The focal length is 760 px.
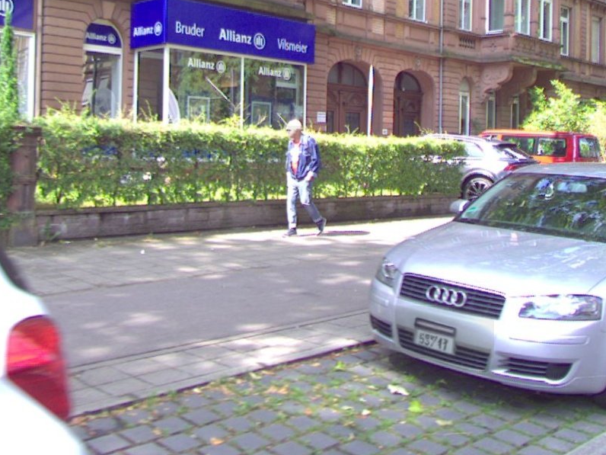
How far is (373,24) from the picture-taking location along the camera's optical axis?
24.0m

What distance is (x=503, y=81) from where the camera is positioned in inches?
1138

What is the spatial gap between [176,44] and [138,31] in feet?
3.40

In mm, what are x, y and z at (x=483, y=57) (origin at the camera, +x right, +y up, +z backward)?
(6719, 6085, -28266)

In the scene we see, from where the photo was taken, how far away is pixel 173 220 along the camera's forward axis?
11.2 m

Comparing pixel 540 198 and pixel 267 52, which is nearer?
pixel 540 198

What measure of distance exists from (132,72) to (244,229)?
6.92 meters

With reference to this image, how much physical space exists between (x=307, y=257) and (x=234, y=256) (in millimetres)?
934

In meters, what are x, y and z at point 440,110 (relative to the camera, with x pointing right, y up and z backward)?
(4.87, 4.01, -27.17)

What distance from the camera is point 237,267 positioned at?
8615 millimetres

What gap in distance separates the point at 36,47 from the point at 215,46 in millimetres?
4053

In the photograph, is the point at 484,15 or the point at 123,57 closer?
the point at 123,57

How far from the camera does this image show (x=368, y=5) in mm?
23926

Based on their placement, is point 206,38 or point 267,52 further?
point 267,52

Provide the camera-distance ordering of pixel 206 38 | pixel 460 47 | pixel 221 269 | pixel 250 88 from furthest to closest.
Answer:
1. pixel 460 47
2. pixel 250 88
3. pixel 206 38
4. pixel 221 269

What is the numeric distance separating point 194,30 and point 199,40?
0.23 m

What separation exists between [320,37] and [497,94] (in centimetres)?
1081

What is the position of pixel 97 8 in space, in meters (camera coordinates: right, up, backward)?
(-4.62, 4.72, -16.36)

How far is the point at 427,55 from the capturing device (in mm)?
26364

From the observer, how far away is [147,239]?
405 inches

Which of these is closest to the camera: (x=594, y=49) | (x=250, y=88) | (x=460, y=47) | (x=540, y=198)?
(x=540, y=198)

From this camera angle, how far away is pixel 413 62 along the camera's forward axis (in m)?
25.8

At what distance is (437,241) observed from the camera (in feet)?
17.0
